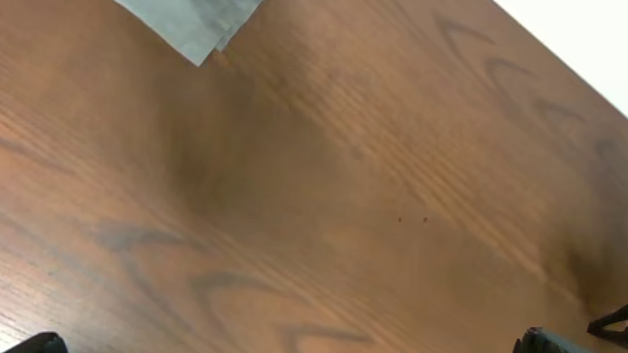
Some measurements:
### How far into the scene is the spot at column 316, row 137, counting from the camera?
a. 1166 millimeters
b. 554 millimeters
b

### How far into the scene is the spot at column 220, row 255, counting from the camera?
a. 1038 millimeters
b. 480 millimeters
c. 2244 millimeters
b

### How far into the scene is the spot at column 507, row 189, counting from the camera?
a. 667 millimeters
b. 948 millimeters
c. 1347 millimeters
a

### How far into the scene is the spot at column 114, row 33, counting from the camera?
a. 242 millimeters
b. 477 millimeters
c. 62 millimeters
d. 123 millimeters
b

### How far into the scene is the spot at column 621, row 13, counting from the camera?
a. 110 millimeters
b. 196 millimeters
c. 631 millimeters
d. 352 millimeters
c

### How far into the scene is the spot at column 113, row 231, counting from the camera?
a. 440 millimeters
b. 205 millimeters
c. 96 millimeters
a

